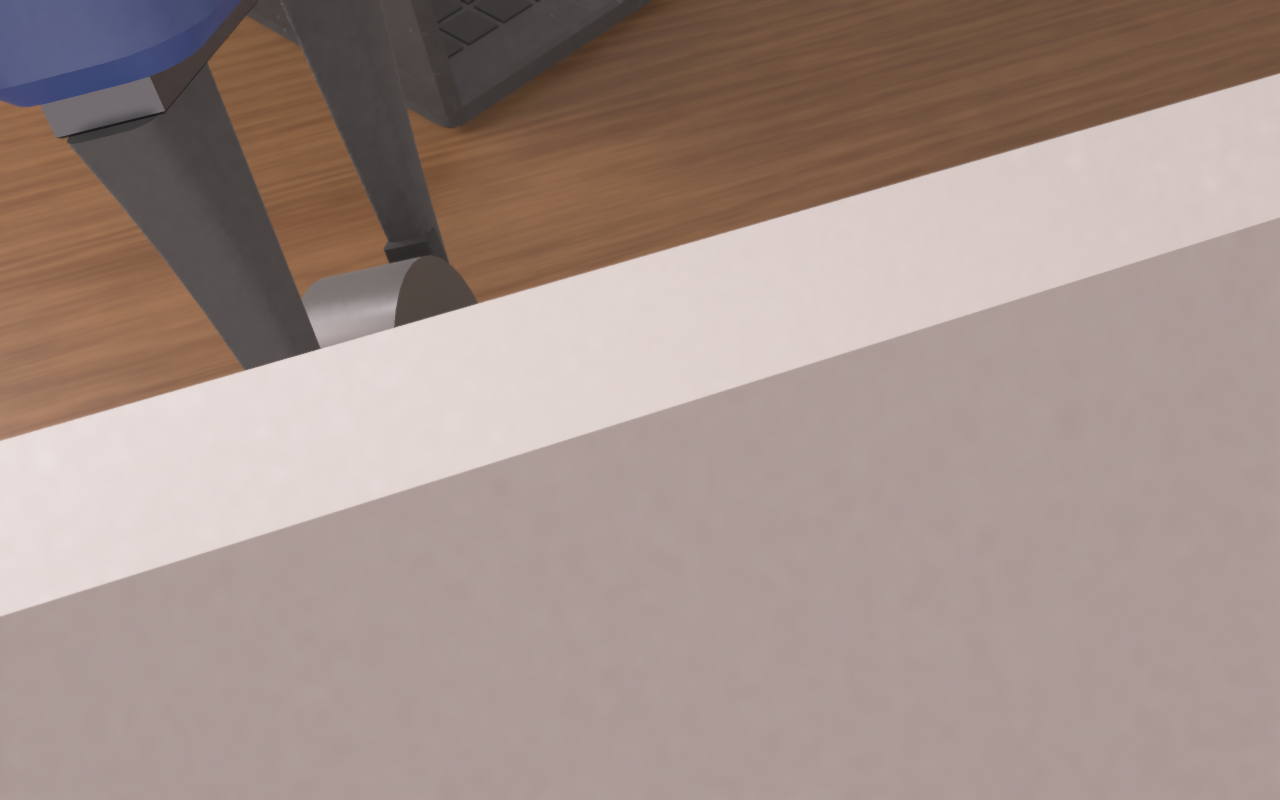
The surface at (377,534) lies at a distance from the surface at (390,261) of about 0.191 meters.
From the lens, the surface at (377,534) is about 0.176 meters away.
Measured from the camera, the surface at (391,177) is 0.354 meters away.
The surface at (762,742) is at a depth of 0.227 meters.
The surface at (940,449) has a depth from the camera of 0.203 meters.
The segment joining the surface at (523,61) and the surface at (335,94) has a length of 0.404 meters.
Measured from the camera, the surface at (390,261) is 0.362 meters away.
